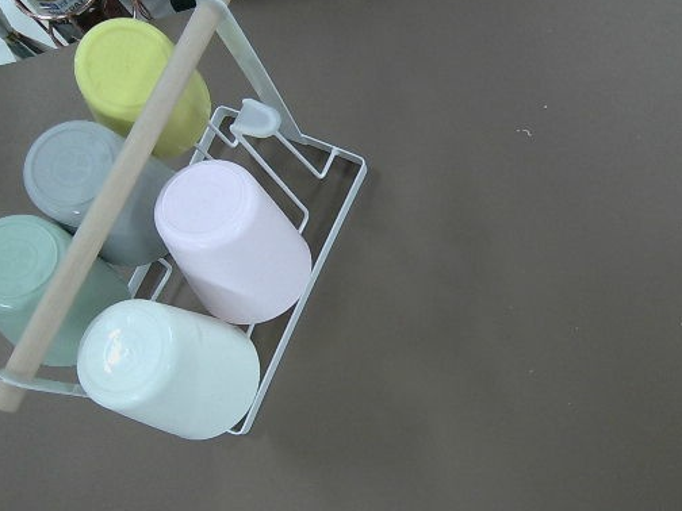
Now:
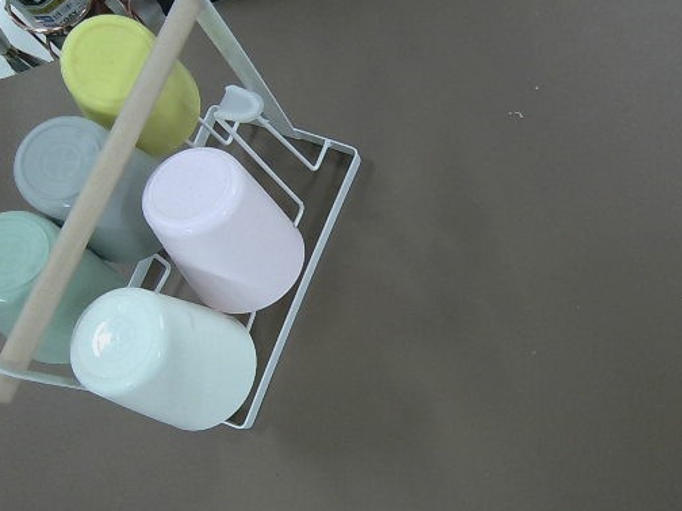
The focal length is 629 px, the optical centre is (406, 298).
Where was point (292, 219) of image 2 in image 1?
[298, 228]
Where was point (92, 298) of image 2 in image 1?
[101, 307]
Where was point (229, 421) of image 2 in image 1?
[230, 429]
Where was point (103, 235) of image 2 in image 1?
[111, 242]
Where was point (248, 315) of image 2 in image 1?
[252, 324]
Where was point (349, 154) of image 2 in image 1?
[357, 163]
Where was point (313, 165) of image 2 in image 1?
[319, 173]
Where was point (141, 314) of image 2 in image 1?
[150, 326]
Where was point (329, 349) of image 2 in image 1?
[329, 358]
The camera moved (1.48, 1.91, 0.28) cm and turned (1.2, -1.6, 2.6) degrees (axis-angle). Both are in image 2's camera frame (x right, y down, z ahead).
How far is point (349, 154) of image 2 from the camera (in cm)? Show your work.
In image 1: (357, 163)
Lens distortion: small
Without the rotation = (357, 163) rotated by (-1.2, 1.6, -2.6) degrees = (369, 179)
Shift in y = 179 − 154 = 25 px
Pixels from centre = 179 − 298 = -119 px
Depth = (focal length × move down − pixels from centre × move ahead) ÷ shift = (629 × 1.91 − (-119) × 0.28) ÷ 25 = (1201.39 − (-33.32)) ÷ 25 = 1234.71 ÷ 25 = 49.4 cm
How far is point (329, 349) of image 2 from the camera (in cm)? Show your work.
In image 1: (329, 358)
Lens distortion: small
Without the rotation = (329, 358) rotated by (-1.2, 1.6, -2.6) degrees = (350, 374)
Shift in y = 374 − 349 = 25 px
Pixels from centre = 374 − 298 = 76 px
Depth = (focal length × move down − pixels from centre × move ahead) ÷ shift = (629 × 1.91 − 76 × 0.28) ÷ 25 = (1201.39 − 21.28) ÷ 25 = 1180.11 ÷ 25 = 47.2 cm
